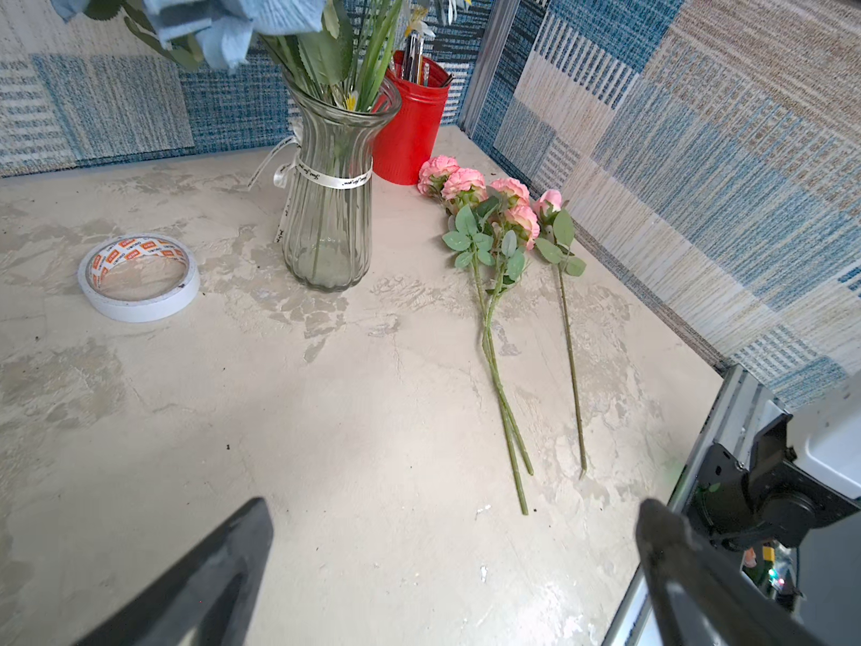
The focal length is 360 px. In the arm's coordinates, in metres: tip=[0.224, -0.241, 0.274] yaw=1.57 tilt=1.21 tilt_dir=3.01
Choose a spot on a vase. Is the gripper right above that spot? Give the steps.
Vase: at (327, 211)
Going straight down, the gripper lands at: (353, 608)
Error right in the picture ≈ -0.088 m
Error up in the picture ≈ 0.288 m
Picture right, in the arm's axes = (cos(yaw), sin(yaw)) = (cos(1.57), sin(1.57)) = (0.001, 1.000)
Picture up, in the arm's axes = (-sin(yaw), cos(yaw)) = (-1.000, 0.001)
Move = error right × picture right + error up × picture up = -0.088 × (0.001, 1.000) + 0.288 × (-1.000, 0.001) = (-0.288, -0.088) m
Goal = tip + move = (0.224, -0.241) + (-0.288, -0.088) = (-0.064, -0.329) m
Distance to move = √((-0.288)² + (-0.088)²) = 0.301 m
Lined up (within 0.02 m)? 0.301 ≥ 0.02, so no
